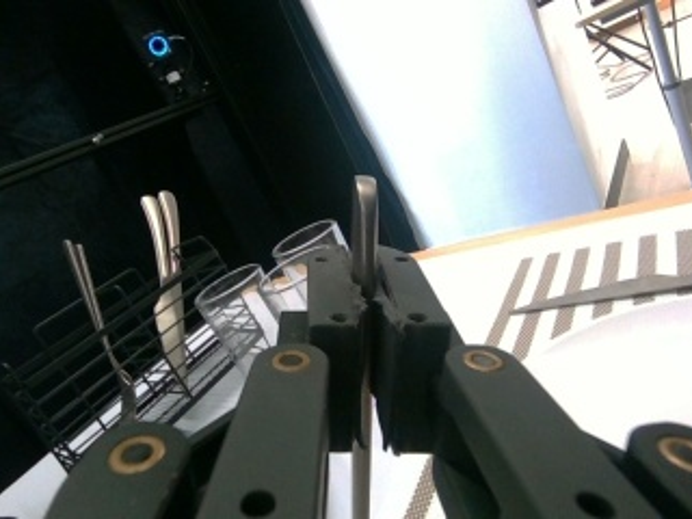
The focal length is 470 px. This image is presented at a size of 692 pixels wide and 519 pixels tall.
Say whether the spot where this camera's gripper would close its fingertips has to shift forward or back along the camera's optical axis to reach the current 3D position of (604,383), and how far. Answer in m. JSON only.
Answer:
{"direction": "forward", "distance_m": 0.141}

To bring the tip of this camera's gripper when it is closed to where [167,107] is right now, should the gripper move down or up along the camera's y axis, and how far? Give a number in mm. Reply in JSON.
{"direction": "up", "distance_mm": 483}

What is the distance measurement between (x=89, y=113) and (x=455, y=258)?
4.049 ft

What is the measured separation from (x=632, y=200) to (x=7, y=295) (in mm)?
2077

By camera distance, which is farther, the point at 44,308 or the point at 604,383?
the point at 44,308

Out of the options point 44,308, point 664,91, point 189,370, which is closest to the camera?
point 189,370

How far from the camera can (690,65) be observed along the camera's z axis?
1.625 metres

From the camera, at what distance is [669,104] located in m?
1.572

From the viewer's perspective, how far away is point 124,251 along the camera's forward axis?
131.2cm

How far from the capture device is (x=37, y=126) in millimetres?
1189

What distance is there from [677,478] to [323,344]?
5.1 cm

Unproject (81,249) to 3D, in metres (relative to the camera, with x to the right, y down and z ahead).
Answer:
(-0.243, -0.009, 0.414)

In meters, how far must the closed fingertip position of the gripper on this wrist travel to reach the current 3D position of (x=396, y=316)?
0.029

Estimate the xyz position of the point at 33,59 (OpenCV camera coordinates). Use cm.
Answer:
(-84.6, -54.2, 120.7)

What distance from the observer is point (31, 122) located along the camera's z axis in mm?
1180

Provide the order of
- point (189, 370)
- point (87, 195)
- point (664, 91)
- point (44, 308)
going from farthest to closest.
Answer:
point (664, 91), point (87, 195), point (44, 308), point (189, 370)

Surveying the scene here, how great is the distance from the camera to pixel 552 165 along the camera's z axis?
1.735 metres

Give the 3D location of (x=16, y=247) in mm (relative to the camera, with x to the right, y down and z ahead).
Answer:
(-823, -29, 1112)

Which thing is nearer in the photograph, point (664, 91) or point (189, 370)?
point (189, 370)

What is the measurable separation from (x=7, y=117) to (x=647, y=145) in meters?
2.500

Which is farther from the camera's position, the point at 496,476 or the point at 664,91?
the point at 664,91

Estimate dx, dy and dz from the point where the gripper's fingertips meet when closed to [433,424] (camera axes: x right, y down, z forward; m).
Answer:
(0.014, 0.021, -0.030)

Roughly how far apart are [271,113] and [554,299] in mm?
1385

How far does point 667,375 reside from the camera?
243mm

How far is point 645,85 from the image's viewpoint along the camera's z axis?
291.3 centimetres

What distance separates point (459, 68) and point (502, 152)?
34.8 centimetres

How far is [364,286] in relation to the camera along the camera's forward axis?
9.9cm
